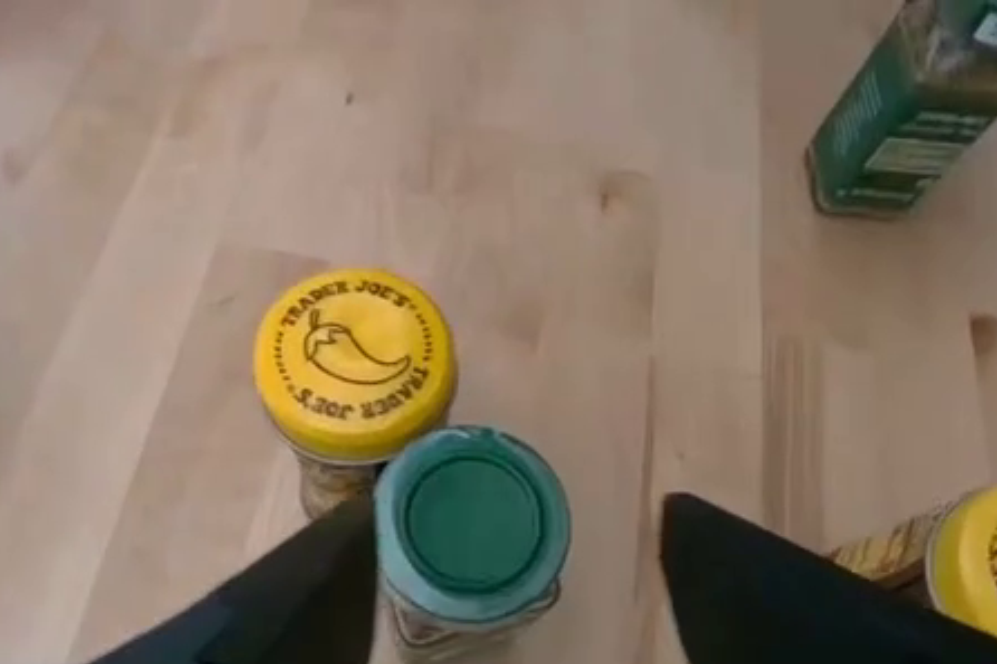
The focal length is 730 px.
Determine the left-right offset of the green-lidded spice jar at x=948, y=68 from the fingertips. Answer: 6.9 inches to the right.
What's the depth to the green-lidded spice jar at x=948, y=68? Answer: About 10.4 inches.
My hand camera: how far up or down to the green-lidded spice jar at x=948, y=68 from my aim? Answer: About 3.3 inches up.
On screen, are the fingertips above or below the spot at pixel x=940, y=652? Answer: In the photo, the fingertips are above the spot at pixel x=940, y=652.
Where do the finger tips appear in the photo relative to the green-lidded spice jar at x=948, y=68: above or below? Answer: The finger tips appear below the green-lidded spice jar at x=948, y=68 in the photo.
